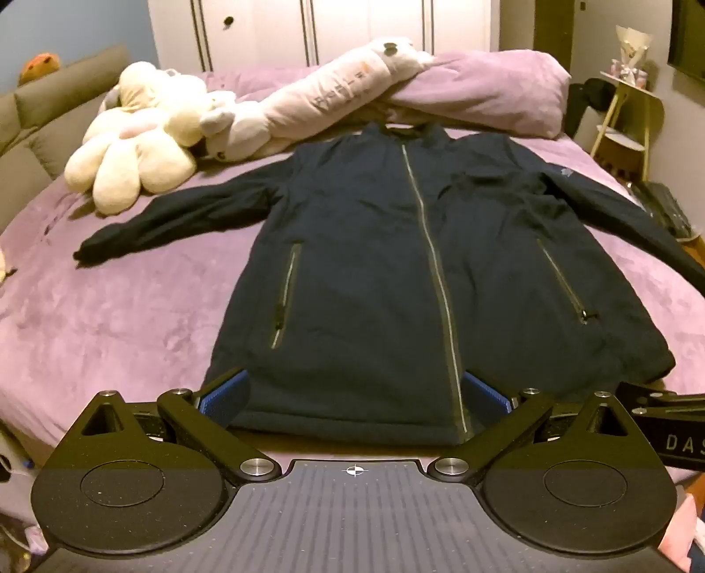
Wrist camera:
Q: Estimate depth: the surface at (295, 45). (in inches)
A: Approximately 70 inches.
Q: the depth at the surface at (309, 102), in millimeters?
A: Approximately 702 millimeters.
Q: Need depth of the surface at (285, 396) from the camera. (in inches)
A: Approximately 11 inches.
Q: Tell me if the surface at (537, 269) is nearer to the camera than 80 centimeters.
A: Yep.
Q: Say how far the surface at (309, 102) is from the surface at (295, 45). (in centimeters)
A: Approximately 167 centimeters.
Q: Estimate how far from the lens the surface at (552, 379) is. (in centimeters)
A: Approximately 26 centimeters.
